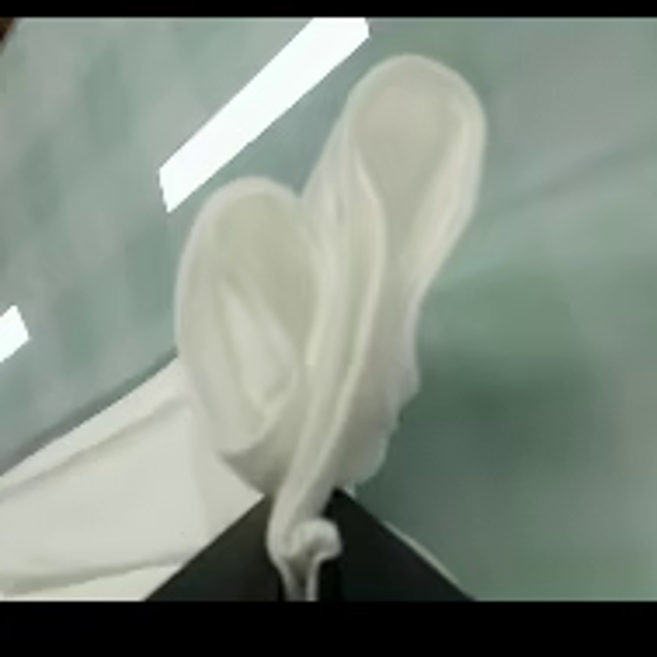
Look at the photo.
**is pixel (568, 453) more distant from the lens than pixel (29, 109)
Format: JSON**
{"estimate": false}

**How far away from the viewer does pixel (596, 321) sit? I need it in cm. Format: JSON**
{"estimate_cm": 18.7}

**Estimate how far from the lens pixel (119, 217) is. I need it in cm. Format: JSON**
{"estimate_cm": 33.8}

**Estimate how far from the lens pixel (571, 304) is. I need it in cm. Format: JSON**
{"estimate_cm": 19.1}

